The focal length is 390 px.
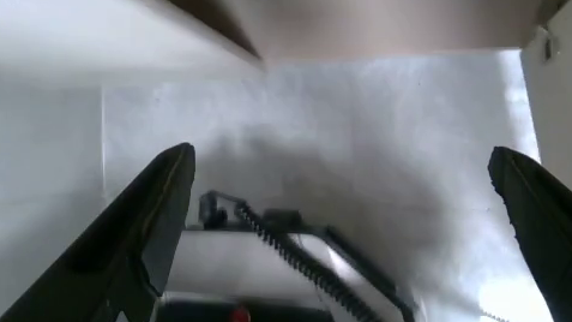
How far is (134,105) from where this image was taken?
88.5cm

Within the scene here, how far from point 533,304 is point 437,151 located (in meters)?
0.31

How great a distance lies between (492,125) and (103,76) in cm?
68.5

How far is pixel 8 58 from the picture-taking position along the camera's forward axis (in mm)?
580

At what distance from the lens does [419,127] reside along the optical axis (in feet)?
2.28

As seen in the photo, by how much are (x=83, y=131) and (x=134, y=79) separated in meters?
0.22

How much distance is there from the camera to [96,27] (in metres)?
0.43

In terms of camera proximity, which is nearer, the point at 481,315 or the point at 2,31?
the point at 2,31

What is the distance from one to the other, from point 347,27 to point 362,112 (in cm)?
17.9

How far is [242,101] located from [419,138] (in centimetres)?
35.6

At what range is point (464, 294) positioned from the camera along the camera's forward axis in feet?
2.23

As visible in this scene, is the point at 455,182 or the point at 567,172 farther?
the point at 455,182

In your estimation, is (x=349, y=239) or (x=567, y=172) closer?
(x=567, y=172)

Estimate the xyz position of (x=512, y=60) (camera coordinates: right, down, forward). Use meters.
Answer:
(0.389, -0.172, 0.642)

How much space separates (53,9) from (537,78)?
0.56 metres

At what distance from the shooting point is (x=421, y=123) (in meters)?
0.69

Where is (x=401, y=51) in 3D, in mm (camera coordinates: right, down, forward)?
(174, -165, 579)

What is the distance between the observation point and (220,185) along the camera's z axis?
0.83 meters

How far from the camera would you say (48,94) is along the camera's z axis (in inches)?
31.29

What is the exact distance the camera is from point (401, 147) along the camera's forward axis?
706 millimetres

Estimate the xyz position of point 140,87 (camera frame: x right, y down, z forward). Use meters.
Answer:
(-0.314, -0.161, 0.880)
